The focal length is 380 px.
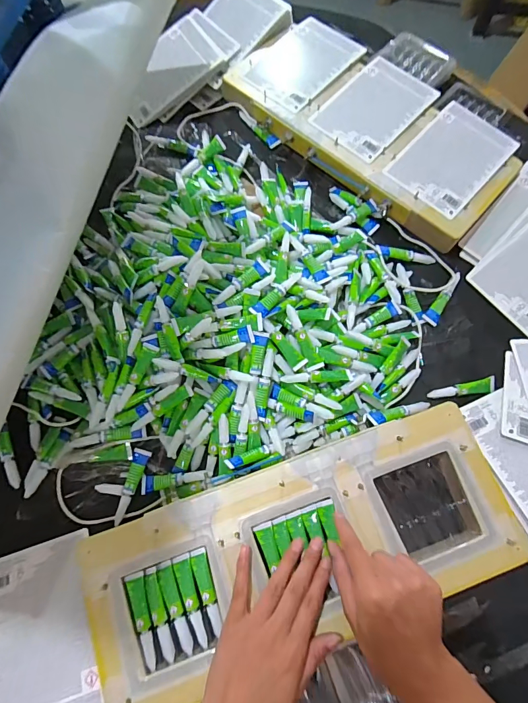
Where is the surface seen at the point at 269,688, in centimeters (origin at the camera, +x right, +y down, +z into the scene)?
(0.5, 27.6, 30.8)

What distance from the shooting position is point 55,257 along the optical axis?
1.169 ft

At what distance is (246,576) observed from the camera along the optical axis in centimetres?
35.9

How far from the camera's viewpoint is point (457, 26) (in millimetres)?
1750

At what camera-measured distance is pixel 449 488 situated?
0.399m

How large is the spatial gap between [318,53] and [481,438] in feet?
1.956

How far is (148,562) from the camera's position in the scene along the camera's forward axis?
37.5 cm

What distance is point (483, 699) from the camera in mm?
293

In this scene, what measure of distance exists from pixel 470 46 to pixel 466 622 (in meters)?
2.316

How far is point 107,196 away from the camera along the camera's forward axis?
0.541 meters

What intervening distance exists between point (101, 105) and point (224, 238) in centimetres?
18.8

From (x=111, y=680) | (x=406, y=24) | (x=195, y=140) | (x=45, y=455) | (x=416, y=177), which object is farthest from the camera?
(x=406, y=24)

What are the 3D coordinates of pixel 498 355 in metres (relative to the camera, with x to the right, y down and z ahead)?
(0.295, 0.005, 0.473)

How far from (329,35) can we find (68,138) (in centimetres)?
45.7

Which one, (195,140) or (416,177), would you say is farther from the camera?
(195,140)

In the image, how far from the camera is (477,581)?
376 millimetres

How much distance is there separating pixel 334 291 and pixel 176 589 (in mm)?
369

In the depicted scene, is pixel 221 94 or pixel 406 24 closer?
pixel 221 94

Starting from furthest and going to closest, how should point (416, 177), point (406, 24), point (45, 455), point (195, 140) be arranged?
point (406, 24) → point (195, 140) → point (416, 177) → point (45, 455)

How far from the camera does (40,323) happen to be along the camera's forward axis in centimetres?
35.3

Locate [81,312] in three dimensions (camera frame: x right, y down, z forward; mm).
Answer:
(-230, -49, 474)

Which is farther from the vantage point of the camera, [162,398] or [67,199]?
[162,398]

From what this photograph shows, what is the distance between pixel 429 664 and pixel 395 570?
2.63 inches
